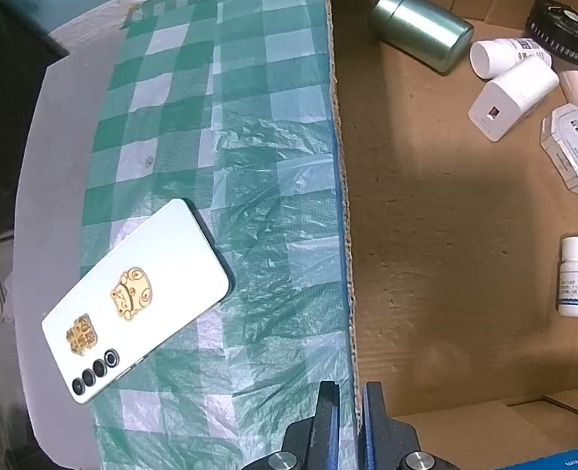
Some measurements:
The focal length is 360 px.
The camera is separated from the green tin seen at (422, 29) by 20 cm.
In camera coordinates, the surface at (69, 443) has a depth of 22 cm.
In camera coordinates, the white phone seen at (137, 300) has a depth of 22 cm.
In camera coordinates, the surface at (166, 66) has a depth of 26 cm.
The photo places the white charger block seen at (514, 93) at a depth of 16 cm.
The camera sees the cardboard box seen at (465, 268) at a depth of 20 cm.
